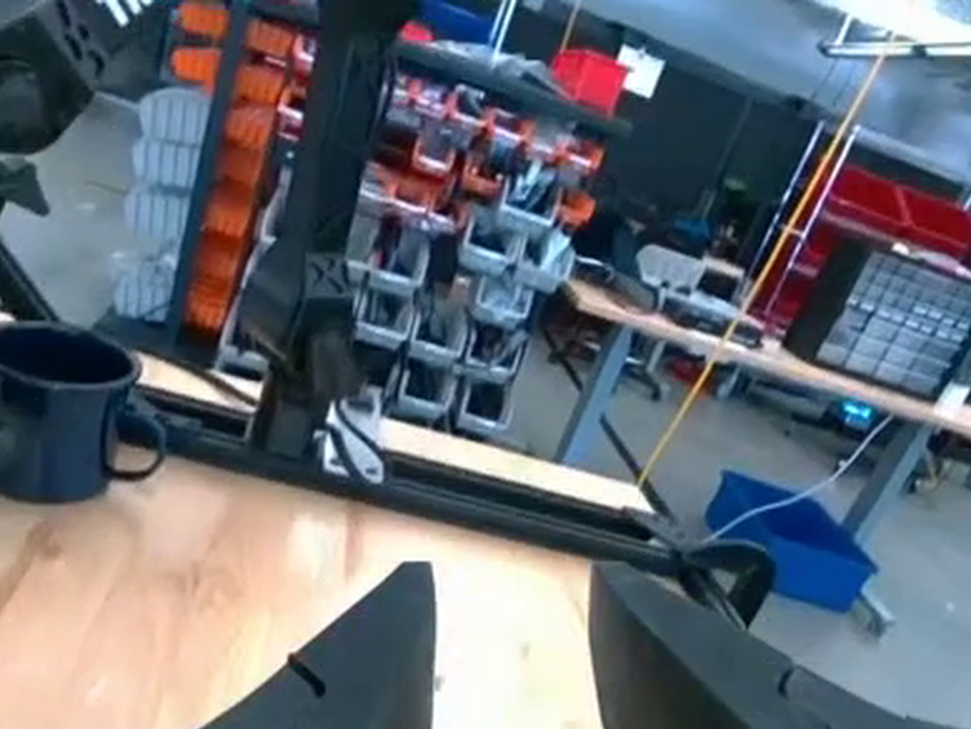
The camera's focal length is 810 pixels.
Operator: Lateral offset, tool tip to the black mug near 53,409, in mm? No need to be exact. Use signs: + is right.
Robot: -236
Operator: Distance from the jaw tips to the black mug near 53,409 along the approach axis, in mm? No need to be exact.
Robot: 367
